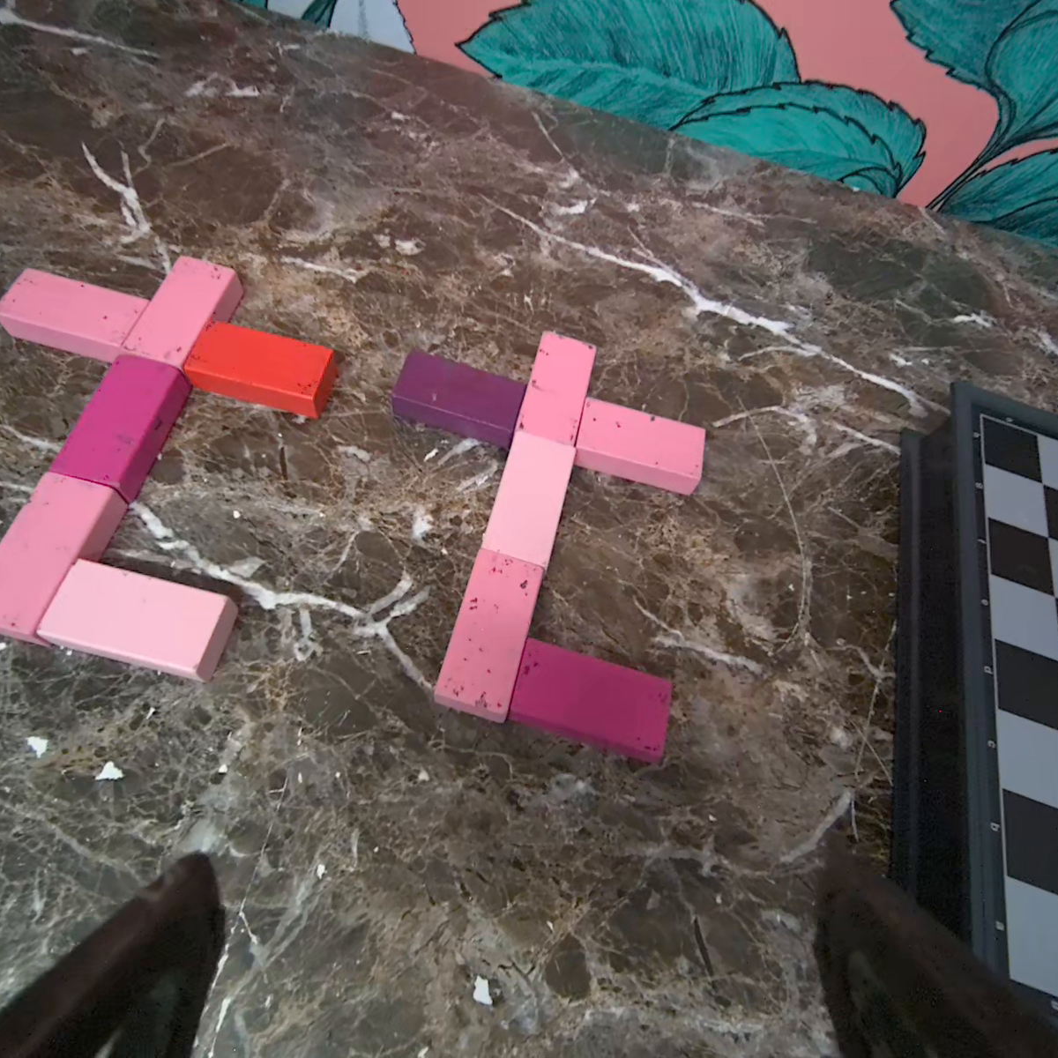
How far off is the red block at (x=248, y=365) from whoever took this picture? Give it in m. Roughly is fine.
0.27
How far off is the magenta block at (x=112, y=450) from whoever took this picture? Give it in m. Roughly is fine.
0.25
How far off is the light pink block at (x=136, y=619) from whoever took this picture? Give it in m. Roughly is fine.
0.22
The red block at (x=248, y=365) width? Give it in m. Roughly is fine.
0.03
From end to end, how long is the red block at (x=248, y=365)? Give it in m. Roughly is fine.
0.07
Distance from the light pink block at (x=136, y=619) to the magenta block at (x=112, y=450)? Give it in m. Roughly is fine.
0.07
